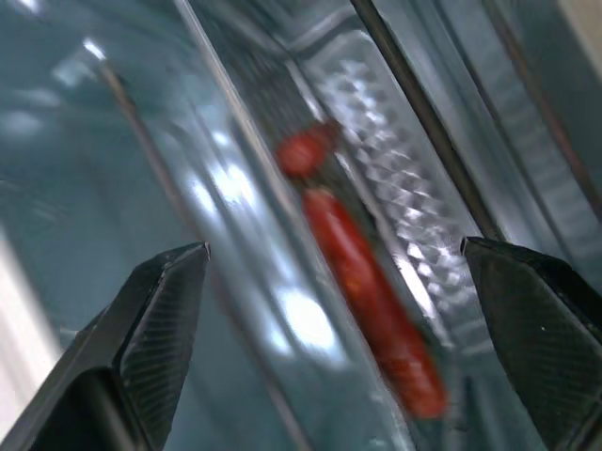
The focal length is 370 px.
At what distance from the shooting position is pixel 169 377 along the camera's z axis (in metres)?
0.071

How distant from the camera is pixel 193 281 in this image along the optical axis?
0.290 ft

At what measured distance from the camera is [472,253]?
9.9 centimetres

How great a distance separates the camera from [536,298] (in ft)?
0.232

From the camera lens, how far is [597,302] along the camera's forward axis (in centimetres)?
6.6

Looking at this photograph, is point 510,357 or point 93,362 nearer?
point 93,362

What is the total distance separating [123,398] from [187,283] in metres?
0.029

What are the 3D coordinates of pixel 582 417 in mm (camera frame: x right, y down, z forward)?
(48, 32, 61)

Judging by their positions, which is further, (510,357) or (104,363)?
(510,357)

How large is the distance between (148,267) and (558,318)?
7.9 cm

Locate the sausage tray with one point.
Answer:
(377, 189)

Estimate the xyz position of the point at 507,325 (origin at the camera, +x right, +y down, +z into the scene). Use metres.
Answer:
(0.047, 0.022, 0.081)

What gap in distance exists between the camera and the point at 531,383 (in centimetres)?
7.3

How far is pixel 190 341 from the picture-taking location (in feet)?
0.281

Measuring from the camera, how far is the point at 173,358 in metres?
0.074

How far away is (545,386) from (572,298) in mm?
17
